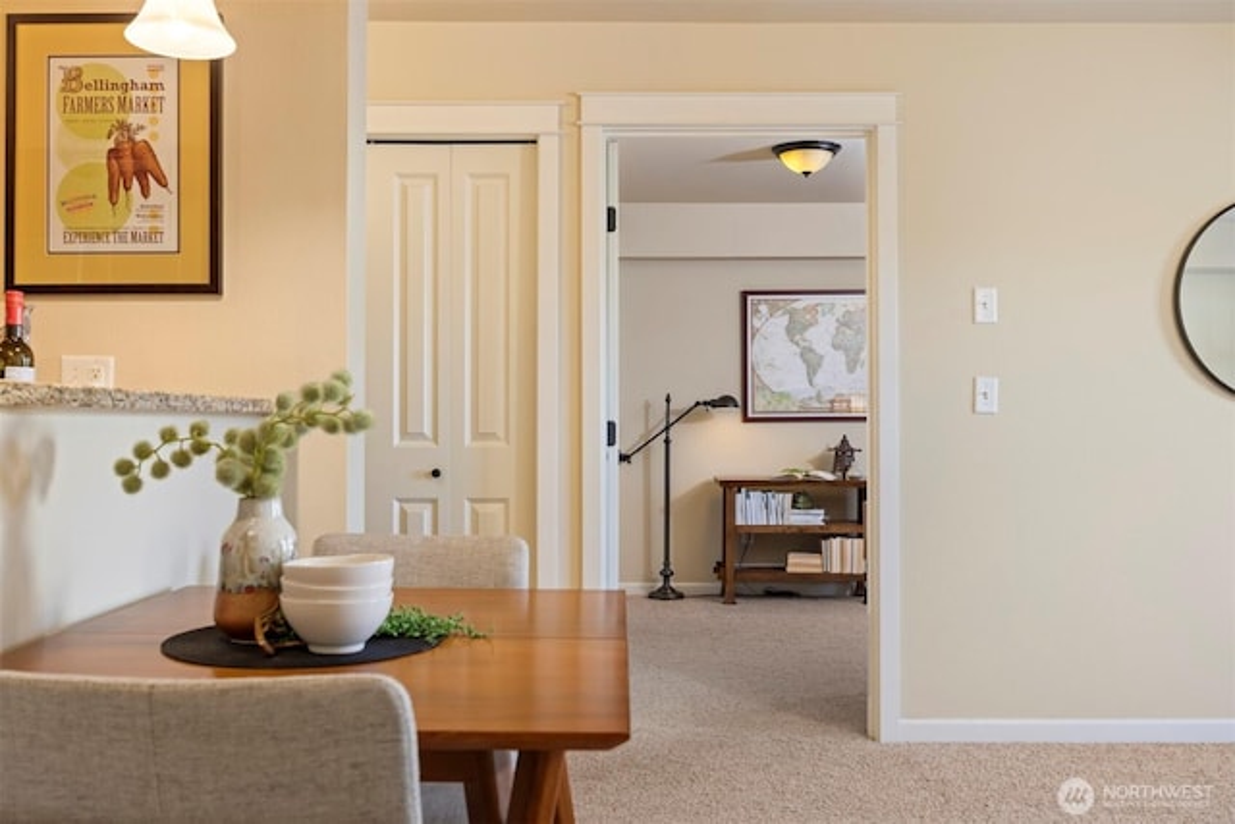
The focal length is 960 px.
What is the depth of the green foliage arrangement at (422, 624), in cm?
135.0
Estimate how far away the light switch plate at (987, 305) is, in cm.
288.3
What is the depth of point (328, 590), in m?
1.215
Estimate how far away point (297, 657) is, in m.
1.238
